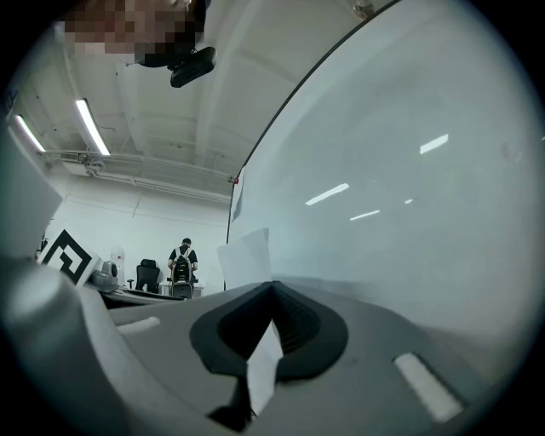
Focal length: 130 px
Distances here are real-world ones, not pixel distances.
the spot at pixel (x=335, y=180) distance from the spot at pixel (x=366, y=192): 40mm
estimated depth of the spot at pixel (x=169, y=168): 2579mm
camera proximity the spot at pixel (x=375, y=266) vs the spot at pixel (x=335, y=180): The spot at pixel (x=375, y=266)
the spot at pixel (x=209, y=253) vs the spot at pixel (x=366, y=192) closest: The spot at pixel (x=366, y=192)
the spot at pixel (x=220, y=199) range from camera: 3077mm
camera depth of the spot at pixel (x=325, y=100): 151mm
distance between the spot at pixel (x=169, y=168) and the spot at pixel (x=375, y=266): 3810mm
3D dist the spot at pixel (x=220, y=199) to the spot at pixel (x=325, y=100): 3244mm
